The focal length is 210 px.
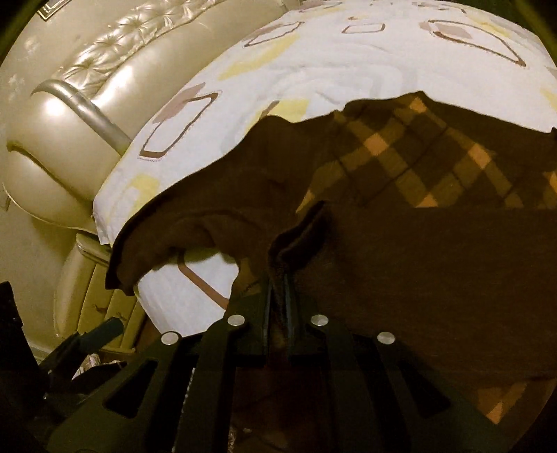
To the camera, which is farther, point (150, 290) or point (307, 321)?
point (150, 290)

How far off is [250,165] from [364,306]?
0.517ft

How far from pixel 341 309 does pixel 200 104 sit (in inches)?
20.74

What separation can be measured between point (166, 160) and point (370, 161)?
1.203 feet

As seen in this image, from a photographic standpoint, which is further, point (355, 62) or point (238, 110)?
point (238, 110)

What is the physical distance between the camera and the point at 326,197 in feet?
0.490

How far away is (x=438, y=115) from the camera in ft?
0.448

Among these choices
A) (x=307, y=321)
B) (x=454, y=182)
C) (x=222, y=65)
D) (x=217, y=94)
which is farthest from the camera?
(x=222, y=65)

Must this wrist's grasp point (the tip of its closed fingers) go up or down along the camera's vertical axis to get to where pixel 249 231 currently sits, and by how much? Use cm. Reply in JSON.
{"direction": "up", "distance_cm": 3.2}

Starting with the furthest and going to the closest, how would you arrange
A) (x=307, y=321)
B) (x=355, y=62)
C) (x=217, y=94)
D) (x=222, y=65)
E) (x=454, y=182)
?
(x=222, y=65), (x=217, y=94), (x=355, y=62), (x=454, y=182), (x=307, y=321)

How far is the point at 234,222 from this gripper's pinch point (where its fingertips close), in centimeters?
6.3

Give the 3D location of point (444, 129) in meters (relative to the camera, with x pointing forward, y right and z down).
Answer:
(0.130, 0.144, -0.083)

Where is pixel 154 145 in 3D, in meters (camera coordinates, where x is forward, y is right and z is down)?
(0.449, -0.315, -0.202)

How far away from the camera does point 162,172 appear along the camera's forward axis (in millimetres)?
344

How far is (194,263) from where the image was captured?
19.7 cm

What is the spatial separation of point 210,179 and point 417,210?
0.203m

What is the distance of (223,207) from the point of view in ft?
0.613

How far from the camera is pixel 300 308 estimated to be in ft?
0.277

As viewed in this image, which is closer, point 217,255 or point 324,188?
point 324,188

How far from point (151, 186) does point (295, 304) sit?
366 millimetres

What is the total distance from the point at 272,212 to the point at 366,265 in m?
0.081

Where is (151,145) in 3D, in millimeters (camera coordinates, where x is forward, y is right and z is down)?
(461, -333, -208)

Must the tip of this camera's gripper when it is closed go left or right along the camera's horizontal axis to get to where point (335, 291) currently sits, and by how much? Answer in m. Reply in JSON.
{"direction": "right", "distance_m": 0.032}

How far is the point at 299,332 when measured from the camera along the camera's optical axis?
72mm

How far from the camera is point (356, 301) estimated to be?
11.0 centimetres

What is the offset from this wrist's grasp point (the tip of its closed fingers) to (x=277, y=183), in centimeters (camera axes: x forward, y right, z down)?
(4.4, -0.2, -7.1)

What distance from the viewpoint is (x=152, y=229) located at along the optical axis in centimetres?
23.5
